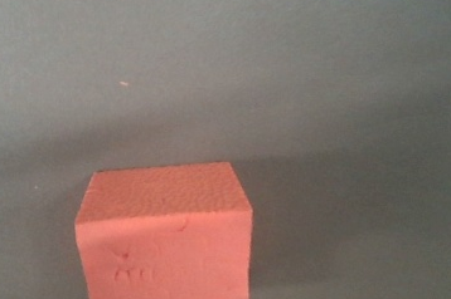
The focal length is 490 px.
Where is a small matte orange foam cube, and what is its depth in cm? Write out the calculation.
Pixel: (168, 274)
Edge pixels: (84, 277), (250, 265)
Size in pixels = √((250 - 84)² + (277 - 265)²) = 166 px
True size ≈ 5.6 cm
Distance = focal length × true size / size in pixels = 490 × 5.6 / 166 = 16.5 cm
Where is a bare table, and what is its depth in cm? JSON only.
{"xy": [139, 0], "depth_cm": 19.6}
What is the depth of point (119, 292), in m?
0.167
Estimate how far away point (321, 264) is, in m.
0.229
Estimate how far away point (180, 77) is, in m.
0.204
